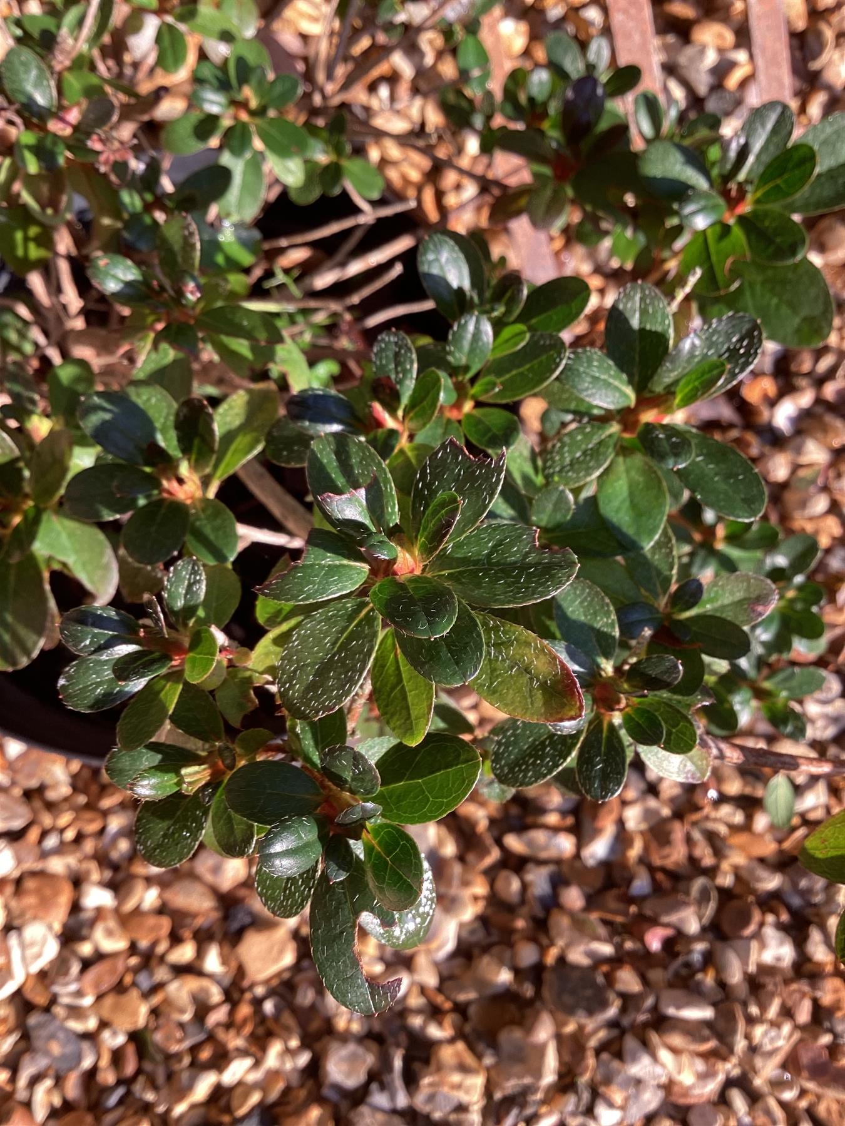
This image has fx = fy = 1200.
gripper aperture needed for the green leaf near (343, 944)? Best guess: 11 mm.
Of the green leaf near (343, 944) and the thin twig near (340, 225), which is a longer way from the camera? The thin twig, I'd say.
